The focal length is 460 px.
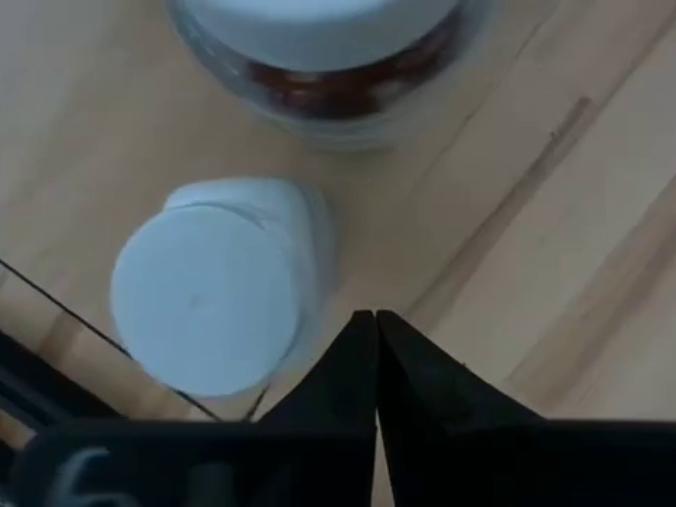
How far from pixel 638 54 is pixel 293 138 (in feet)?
0.502

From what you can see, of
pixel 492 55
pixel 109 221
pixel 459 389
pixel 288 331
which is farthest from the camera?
pixel 492 55

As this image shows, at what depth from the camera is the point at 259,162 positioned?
0.548 feet

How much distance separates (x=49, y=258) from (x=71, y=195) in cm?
2.7

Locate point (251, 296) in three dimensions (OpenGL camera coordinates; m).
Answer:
(-0.017, -0.009, -0.092)

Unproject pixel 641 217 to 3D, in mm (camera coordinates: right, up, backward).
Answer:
(136, 16, -202)

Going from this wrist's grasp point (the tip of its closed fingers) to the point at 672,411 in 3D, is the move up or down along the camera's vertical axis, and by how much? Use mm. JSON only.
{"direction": "down", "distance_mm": 55}

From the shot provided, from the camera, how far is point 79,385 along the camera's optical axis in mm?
238

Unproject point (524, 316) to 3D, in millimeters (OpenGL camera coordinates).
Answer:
(88, -30, -213)

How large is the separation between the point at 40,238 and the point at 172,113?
2.90 inches

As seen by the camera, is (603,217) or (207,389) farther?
(603,217)

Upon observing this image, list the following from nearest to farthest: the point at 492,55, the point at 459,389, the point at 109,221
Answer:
1. the point at 459,389
2. the point at 109,221
3. the point at 492,55

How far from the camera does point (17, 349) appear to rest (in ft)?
0.762

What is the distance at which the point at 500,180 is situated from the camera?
0.673ft

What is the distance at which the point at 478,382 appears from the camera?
71mm

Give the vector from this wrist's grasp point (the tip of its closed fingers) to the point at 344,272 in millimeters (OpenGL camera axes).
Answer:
(-7, 11, -108)

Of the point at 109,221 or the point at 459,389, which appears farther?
the point at 109,221

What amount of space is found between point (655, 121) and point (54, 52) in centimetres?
24.4

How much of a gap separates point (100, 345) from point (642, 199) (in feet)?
0.886

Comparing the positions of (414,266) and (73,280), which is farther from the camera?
(414,266)

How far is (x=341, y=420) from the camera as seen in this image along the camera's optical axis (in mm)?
59

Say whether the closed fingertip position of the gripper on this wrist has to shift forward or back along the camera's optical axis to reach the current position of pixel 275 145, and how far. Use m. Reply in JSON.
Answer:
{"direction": "forward", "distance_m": 0.056}

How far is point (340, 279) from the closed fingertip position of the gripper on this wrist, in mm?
109

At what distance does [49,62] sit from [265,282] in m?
0.141

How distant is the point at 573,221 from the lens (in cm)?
20.5

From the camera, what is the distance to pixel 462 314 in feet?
0.707

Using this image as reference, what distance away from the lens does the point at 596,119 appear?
0.198 metres
